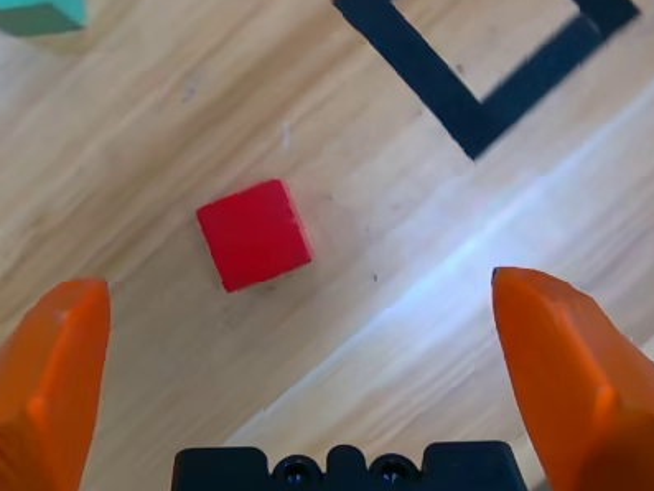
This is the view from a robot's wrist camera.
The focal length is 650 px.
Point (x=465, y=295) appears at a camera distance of 12.7 in.
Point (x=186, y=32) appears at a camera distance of 12.4 in.
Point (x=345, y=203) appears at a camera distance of 12.6 in.
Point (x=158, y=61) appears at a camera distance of 12.5 in.
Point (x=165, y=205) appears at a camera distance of 12.6 in.
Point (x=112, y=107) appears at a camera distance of 12.5 in.
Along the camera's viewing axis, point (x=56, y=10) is 11.3 in out.
